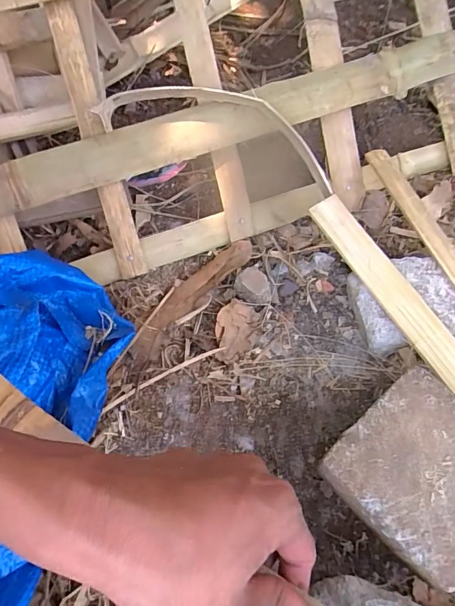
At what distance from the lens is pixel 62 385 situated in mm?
327

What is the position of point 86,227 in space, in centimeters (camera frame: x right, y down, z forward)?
(-14.6, -7.8, 43.0)

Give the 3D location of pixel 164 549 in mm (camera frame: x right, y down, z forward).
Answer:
(-24, 96, 162)

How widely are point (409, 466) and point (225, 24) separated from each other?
2.009ft

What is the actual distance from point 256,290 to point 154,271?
0.107 m

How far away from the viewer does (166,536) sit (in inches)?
6.47

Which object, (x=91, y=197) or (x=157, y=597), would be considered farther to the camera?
(x=91, y=197)

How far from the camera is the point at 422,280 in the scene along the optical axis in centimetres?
35.3

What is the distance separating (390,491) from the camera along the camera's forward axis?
0.258 m

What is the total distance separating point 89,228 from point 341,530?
0.356 metres

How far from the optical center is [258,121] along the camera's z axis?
1.241 ft

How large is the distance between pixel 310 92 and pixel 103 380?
0.314m

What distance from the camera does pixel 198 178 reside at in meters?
0.472

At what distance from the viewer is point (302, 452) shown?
13.07 inches

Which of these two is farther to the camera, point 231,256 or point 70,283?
point 231,256

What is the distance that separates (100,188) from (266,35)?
359 mm

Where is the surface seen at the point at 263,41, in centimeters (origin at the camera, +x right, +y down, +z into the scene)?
(4.9, -35.7, 56.6)

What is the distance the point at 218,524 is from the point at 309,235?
12.11 inches

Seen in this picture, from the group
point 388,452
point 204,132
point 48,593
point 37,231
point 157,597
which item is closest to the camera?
point 157,597

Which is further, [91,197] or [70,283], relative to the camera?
[91,197]

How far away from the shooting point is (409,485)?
0.846 feet

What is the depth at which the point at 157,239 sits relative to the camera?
0.404m

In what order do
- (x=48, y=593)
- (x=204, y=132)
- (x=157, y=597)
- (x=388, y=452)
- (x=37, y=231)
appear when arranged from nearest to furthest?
(x=157, y=597), (x=388, y=452), (x=48, y=593), (x=204, y=132), (x=37, y=231)
